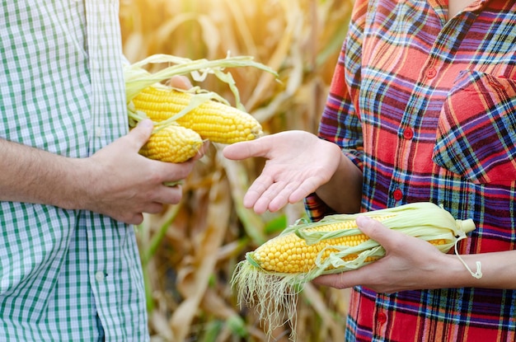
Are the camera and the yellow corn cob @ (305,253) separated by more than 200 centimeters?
nope
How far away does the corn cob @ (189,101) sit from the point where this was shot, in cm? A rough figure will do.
110 centimeters
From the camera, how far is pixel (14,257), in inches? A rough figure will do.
40 inches
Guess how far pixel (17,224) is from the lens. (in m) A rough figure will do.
1.02 meters
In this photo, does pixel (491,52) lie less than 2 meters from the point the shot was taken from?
yep
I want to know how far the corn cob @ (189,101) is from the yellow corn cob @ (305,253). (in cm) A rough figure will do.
25 centimeters
